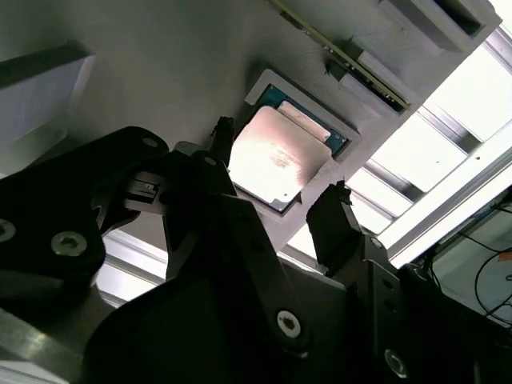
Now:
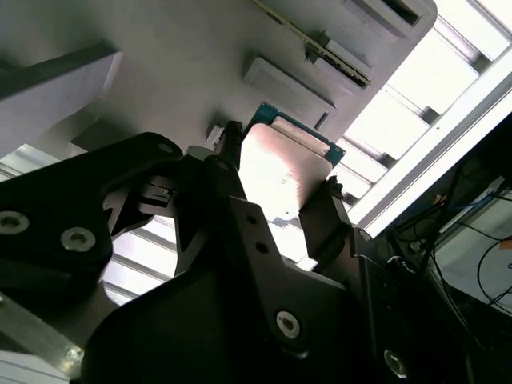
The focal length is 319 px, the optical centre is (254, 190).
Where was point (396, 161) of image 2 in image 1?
[424, 193]
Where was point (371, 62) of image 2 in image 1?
[407, 79]
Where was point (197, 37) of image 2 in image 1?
[190, 40]
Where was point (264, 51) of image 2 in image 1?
[275, 61]
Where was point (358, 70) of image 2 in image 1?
[395, 90]
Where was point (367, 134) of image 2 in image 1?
[391, 159]
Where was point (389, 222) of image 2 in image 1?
[409, 260]
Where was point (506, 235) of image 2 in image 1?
[505, 247]
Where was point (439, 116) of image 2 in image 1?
[480, 144]
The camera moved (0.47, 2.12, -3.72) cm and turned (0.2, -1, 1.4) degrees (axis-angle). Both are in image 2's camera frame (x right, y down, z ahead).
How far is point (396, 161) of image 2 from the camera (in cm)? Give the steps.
Same point in image 1: (424, 193)
Lens distortion: small
Corrected for the turn = (424, 193) rotated by (-0.2, 1, -1.4) degrees = (431, 190)
Shift in x = 431 − 396 = 35 px
Pixels from centre = 431 − 254 = 177 px
Depth = (focal length × move right − pixels from centre × move ahead) / shift = (319 × 0.47 − 177 × (-3.72)) / 35 = (149.93 − (-658.44)) / 35 = 808.37 / 35 = 23.1 cm
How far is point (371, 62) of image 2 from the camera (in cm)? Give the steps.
Same point in image 1: (407, 79)
Lens distortion: small
Corrected for the turn = (407, 79) rotated by (-0.2, 1, -1.4) degrees = (411, 76)
Shift in x = 411 − 371 = 40 px
Pixels from centre = 411 − 254 = 157 px
Depth = (focal length × move right − pixels from centre × move ahead) / shift = (319 × 0.47 − 157 × (-3.72)) / 40 = (149.93 − (-584.04)) / 40 = 733.97 / 40 = 18.3 cm
